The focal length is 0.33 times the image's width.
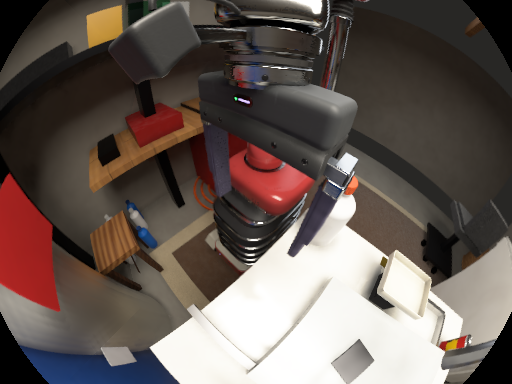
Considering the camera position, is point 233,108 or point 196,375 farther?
point 196,375

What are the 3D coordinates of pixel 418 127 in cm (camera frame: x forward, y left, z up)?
(201.7, -310.0, 123.0)

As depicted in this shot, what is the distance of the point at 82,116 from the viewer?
622 millimetres

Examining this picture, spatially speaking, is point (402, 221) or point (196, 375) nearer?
point (196, 375)

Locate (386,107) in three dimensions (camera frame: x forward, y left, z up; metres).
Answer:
(2.342, -2.545, 1.648)

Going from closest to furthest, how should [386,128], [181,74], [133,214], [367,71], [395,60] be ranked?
[181,74], [133,214], [395,60], [367,71], [386,128]

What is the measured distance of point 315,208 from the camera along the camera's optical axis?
0.126 metres

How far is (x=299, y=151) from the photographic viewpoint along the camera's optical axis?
9.6 centimetres

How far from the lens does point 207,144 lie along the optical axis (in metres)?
0.196

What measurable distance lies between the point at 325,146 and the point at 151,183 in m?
1.679

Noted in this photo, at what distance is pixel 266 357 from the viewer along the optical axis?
0.230 metres

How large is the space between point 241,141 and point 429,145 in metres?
3.620

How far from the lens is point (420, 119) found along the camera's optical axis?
1908 millimetres

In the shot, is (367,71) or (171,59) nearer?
(171,59)

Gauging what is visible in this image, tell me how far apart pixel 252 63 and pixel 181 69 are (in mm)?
1409

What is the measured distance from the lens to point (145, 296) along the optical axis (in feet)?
2.603

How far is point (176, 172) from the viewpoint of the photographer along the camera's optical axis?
1583mm

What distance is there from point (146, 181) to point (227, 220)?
1079 mm

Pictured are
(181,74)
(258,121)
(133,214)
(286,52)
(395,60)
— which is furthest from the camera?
(395,60)

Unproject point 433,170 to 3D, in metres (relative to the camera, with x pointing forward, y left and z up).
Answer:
(2.095, -3.628, 0.439)

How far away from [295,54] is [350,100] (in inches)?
1.71

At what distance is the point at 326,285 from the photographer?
13.82 inches

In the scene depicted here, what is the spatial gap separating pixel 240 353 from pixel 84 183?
1496 mm
